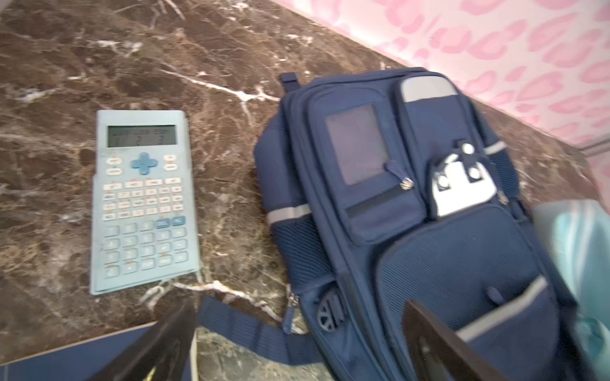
<question>Does the bag at column 399, row 221 lie left or right of the jaws?</question>
<answer>right</answer>
<question>How far across, left or right, is the navy strap at column 291, row 350 from the jaws?</question>
<answer>0.4 centimeters left</answer>
<question>Say whether the arm needs to shift left or right to align with the blue calculator at column 145, row 242.</question>
<answer>left</answer>
<question>Which way should I jog the tool to line it up with the metal zipper slider at column 392, row 167, left or right?</question>
<answer>right</answer>
<question>I need the approach-axis distance from the fingertips to the bag at column 399, row 221.</question>
<answer>around 13.1 centimeters</answer>
